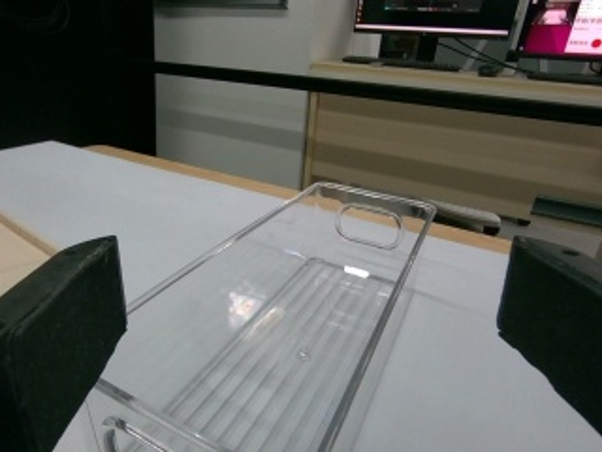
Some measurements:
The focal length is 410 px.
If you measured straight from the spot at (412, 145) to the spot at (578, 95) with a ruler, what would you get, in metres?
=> 0.48
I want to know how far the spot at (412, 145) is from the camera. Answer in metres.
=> 1.45
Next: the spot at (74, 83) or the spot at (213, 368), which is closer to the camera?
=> spot at (213, 368)
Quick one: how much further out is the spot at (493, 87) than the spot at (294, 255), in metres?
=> 0.92
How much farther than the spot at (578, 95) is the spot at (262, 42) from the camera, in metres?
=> 0.33
